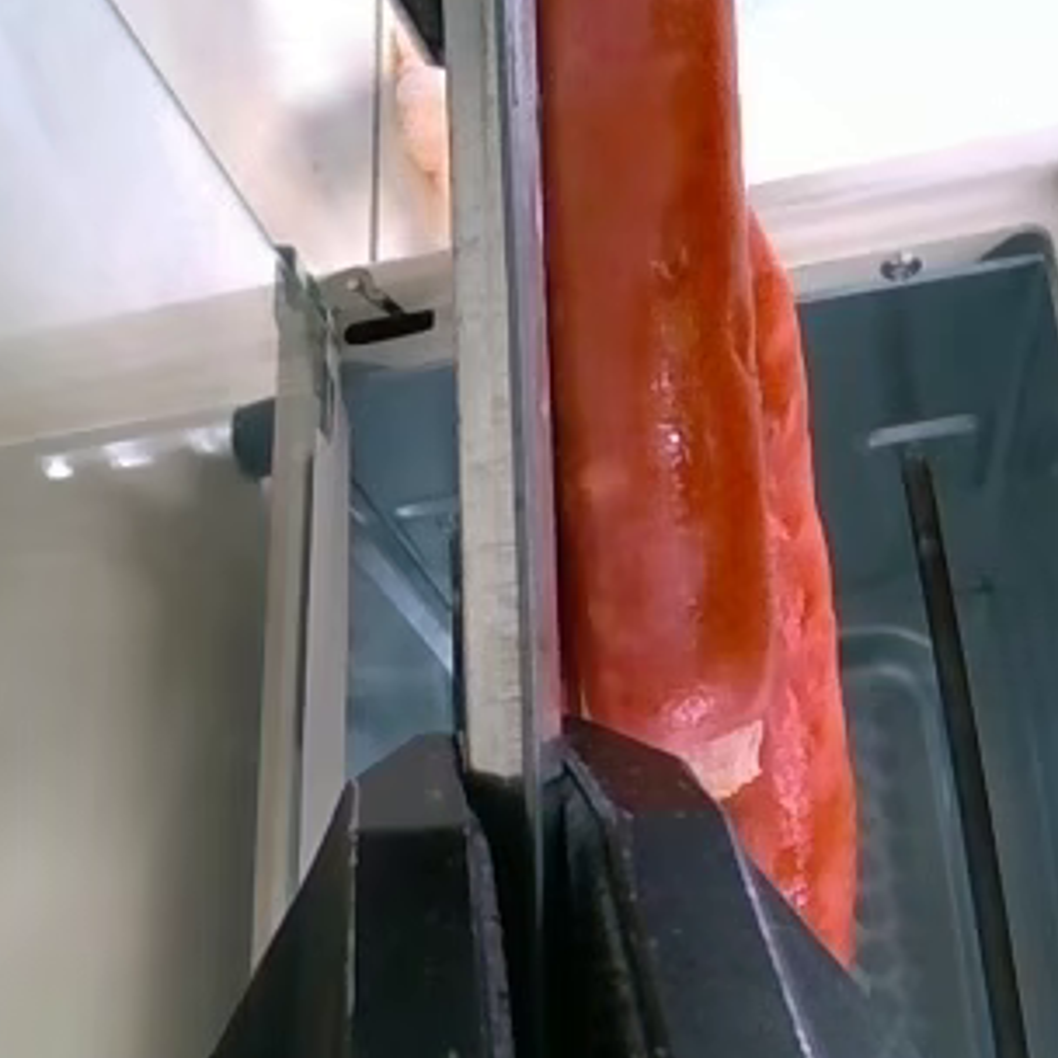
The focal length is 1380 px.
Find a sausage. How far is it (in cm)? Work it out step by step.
Location: (652, 398)
Endpoints: (548, 310), (750, 300)
Span in the image = √((750 - 548)² + (310 - 300)²) = 202 px
Physical span ≈ 1.5 cm
Depth = focal length × physical span / span in the image = 1380 × 1.5 / 202 = 10.2 cm
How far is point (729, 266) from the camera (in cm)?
10.5
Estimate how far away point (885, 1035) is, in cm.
6.5
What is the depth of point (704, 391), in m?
0.102
